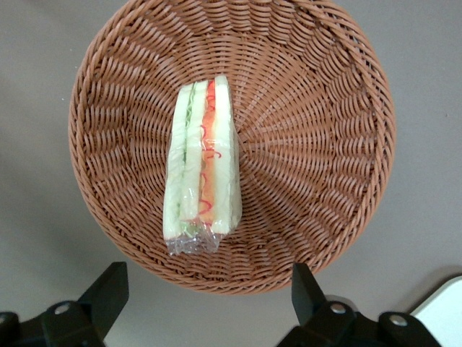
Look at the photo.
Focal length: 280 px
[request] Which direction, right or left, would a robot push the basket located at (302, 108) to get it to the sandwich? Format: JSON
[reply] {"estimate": "left"}
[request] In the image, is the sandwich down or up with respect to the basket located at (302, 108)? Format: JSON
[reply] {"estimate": "down"}
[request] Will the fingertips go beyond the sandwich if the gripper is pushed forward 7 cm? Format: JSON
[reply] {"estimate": true}
